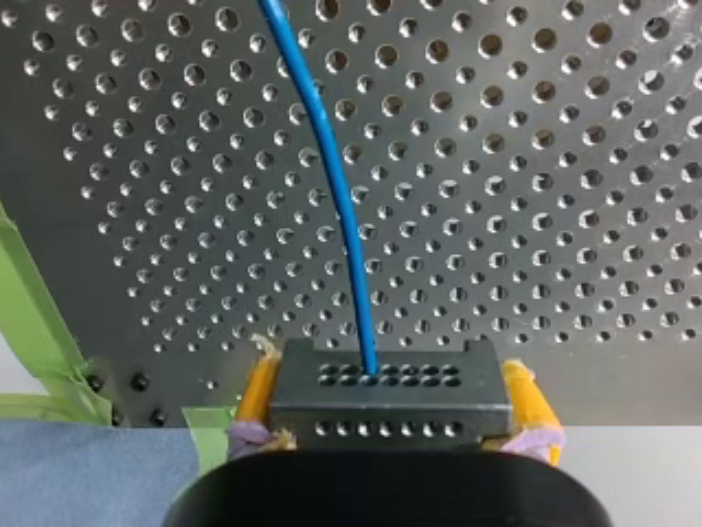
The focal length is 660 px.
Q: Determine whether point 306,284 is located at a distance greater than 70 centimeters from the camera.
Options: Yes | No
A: No
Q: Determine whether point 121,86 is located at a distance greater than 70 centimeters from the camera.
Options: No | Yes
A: No
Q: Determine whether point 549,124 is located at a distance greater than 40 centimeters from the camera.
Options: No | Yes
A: No
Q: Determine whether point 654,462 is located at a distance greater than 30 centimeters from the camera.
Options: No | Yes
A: Yes
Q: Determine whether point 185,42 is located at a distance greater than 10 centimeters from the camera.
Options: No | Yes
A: Yes
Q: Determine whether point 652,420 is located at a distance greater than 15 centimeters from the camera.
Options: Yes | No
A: Yes
